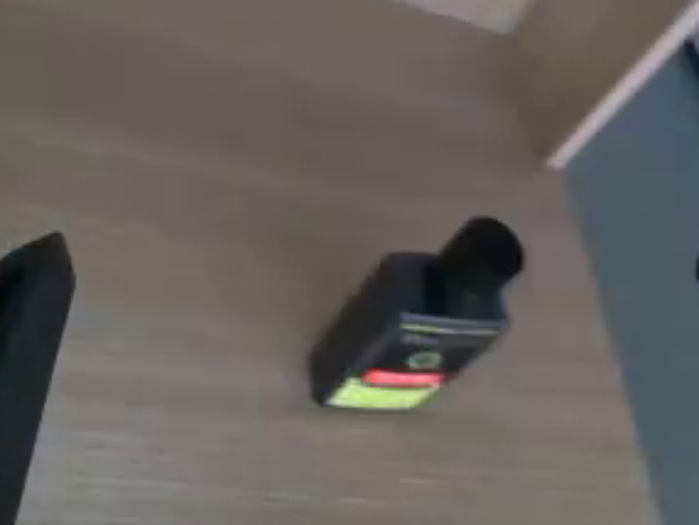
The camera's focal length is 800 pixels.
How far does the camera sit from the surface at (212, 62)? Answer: 53 centimetres
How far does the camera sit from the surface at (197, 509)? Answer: 36 centimetres
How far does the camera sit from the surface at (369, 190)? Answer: 52 centimetres
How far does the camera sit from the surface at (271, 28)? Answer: 57 centimetres
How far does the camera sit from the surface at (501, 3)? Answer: 66 centimetres
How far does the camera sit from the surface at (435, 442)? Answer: 44 centimetres
